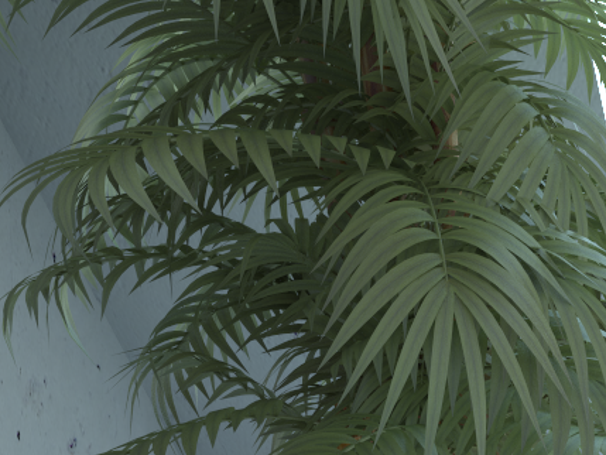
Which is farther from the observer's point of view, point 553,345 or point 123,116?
point 123,116

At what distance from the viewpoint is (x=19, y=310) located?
2.43 m

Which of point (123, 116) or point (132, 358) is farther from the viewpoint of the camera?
point (132, 358)

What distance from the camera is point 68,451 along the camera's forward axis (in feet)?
8.25

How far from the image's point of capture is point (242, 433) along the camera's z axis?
2827mm

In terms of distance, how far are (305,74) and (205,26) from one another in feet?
0.35

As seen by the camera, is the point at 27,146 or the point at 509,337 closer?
the point at 509,337

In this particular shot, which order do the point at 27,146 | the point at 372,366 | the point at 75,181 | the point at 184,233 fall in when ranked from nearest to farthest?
the point at 75,181
the point at 372,366
the point at 184,233
the point at 27,146

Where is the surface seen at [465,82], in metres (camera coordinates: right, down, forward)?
(0.14, -0.13, 1.08)

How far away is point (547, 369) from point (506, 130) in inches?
9.8

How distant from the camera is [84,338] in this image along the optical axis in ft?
8.59

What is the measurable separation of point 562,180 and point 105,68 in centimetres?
154

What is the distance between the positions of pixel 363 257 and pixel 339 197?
375 millimetres

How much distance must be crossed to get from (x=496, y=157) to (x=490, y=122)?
38 millimetres

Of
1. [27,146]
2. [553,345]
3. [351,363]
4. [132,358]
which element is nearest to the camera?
[553,345]

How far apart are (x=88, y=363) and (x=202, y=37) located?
1482mm

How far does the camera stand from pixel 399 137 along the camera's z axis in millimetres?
1164

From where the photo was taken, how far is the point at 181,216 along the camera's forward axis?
1.34m

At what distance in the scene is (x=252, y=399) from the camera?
2.76m

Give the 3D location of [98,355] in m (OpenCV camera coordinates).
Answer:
(-0.42, 0.27, 2.66)

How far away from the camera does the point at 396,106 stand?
42.2 inches

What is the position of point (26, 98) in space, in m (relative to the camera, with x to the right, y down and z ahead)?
(-0.51, -0.24, 2.41)

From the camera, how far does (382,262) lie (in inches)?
30.9
